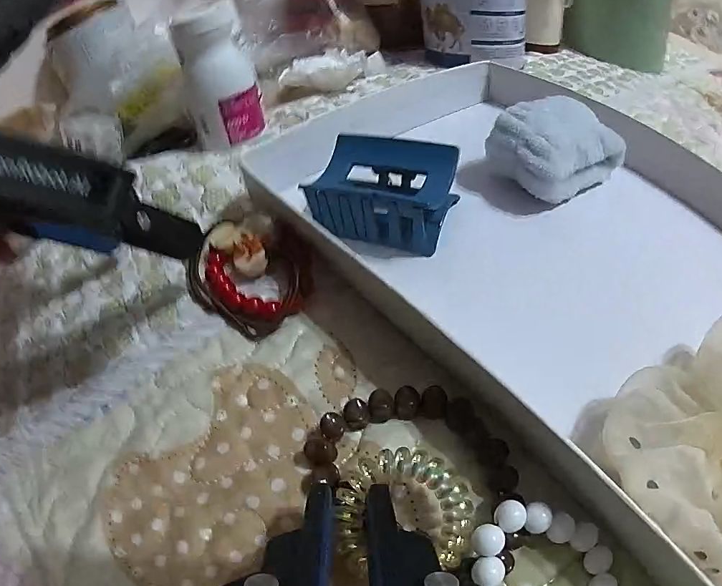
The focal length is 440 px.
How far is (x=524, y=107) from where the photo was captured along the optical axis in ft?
0.691

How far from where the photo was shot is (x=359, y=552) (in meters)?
0.115

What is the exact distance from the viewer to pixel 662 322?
0.163 m

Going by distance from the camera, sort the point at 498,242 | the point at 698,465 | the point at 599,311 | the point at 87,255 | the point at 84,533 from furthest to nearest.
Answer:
the point at 87,255
the point at 498,242
the point at 599,311
the point at 84,533
the point at 698,465

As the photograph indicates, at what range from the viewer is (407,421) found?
0.149 metres

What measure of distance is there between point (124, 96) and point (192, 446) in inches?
12.86

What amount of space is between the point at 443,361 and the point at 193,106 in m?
0.248

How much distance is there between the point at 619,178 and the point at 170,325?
26.7cm

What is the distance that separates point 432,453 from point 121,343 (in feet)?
0.506

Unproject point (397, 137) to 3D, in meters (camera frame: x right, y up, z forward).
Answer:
(0.025, 0.105, 0.283)

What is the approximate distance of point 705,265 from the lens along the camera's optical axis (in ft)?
0.605

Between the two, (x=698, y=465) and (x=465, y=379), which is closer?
(x=698, y=465)

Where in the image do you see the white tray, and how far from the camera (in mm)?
(513, 280), 185 mm

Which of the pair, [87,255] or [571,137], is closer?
[571,137]

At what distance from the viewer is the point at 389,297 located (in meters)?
0.156

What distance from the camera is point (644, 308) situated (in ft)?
0.553

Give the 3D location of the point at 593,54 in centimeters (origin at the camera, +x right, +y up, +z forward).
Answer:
(26.9, 29.7, 41.4)

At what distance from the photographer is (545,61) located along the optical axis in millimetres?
392
